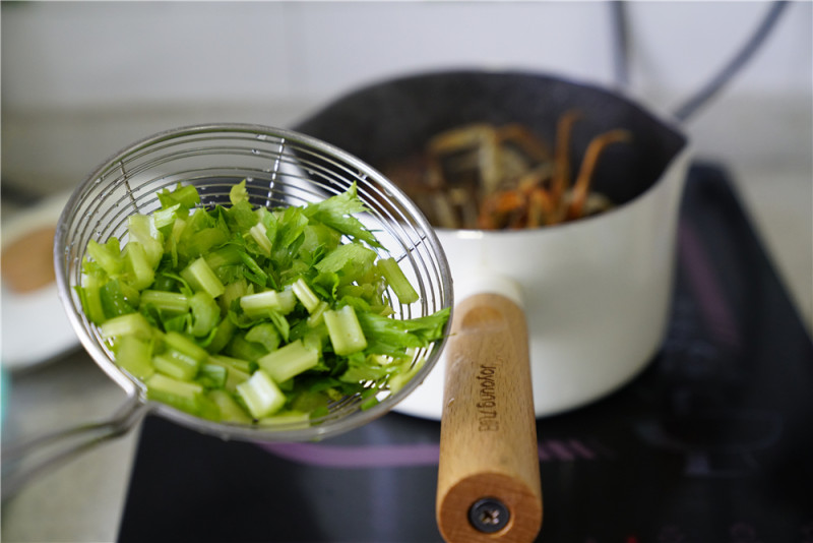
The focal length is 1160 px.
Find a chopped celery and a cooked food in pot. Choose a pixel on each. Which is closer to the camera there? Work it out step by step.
Chopped celery: pixel (253, 307), depth ~ 37.7 cm
Cooked food in pot: pixel (504, 177), depth ~ 58.9 cm
Comparison: 37.7 < 58.9
Closer to the camera: chopped celery
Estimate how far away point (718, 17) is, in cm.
65.6
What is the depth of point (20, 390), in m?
0.552
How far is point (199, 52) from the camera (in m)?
0.673
